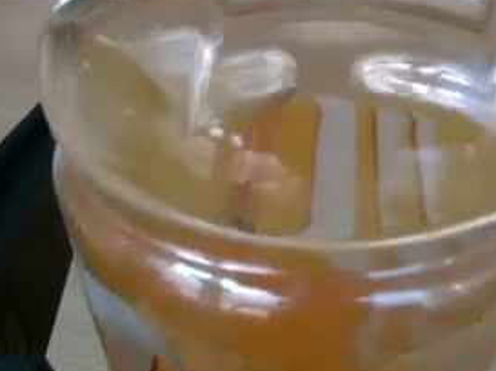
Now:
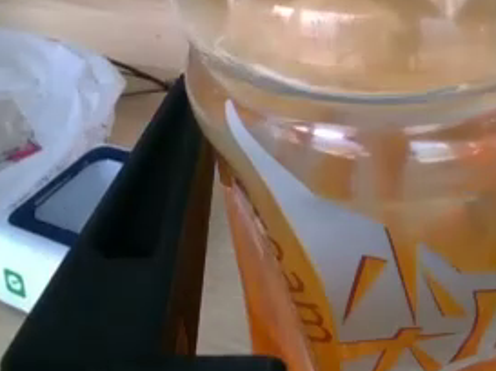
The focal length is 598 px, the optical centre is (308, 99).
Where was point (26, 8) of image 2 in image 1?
out of view
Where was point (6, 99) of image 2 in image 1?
out of view
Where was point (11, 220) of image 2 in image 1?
out of view
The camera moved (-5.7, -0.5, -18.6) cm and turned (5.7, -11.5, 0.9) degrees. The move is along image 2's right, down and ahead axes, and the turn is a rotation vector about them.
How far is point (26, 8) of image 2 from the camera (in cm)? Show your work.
In image 1: out of view, so can't triangulate
Estimated depth ≈ 86.3 cm
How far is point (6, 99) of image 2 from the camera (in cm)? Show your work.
In image 1: out of view, so can't triangulate
Estimated depth ≈ 63.5 cm
